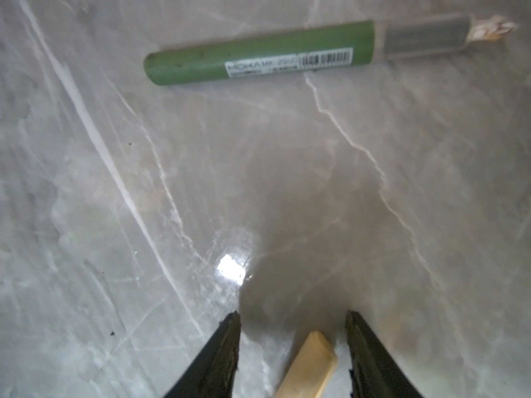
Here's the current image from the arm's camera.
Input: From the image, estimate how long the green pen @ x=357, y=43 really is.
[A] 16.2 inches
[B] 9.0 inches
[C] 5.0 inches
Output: C
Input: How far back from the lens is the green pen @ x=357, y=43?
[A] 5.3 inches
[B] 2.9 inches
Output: B
